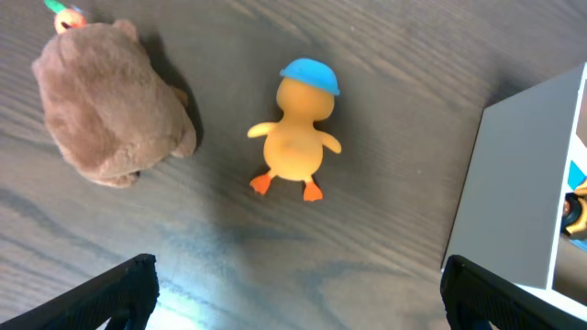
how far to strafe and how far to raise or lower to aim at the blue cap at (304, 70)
Approximately 0.8 centimetres right and 3.6 centimetres up.
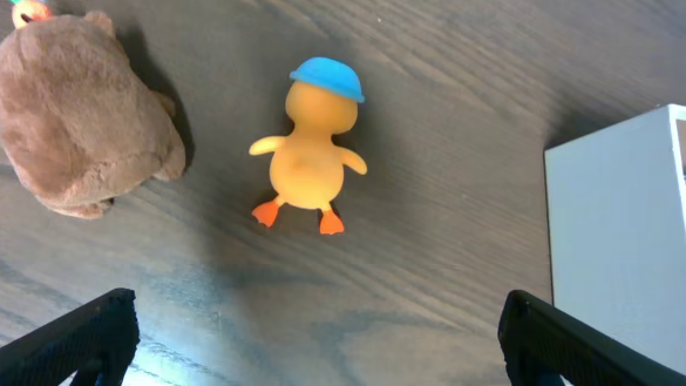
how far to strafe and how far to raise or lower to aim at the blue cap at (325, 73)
Approximately 0.8 centimetres right and 2.3 centimetres up.
